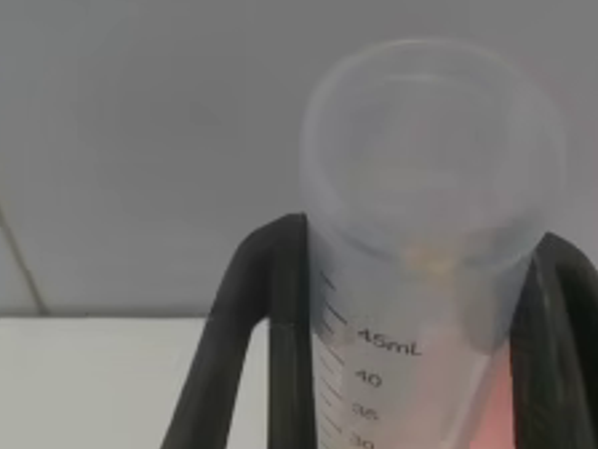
Question: Camera-to-spot at (519,54) range?
Answer: It's roughly 317 mm from the lens.

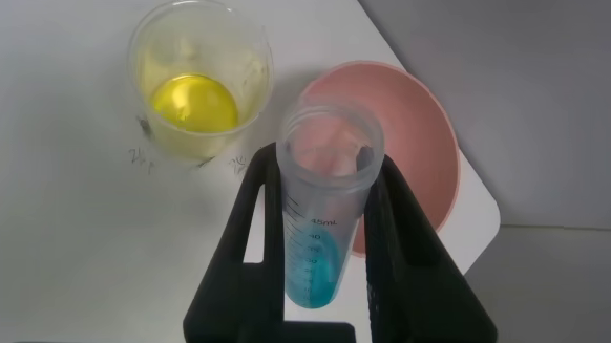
Question: Camera-to-spot at (559,192) range?
Answer: It's roughly 329 mm from the lens.

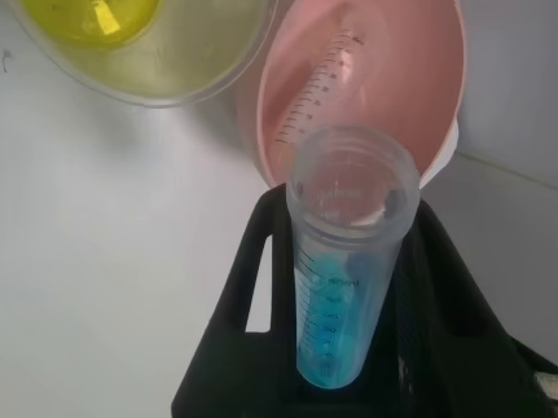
Question: Camera-to-spot at (67,145) range?
Answer: It's roughly 225 mm from the lens.

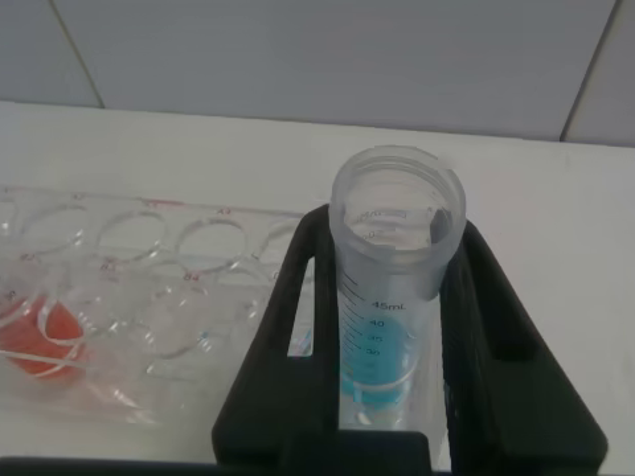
Question: Camera-to-spot at (13,374) range?
Answer: It's roughly 228 mm from the lens.

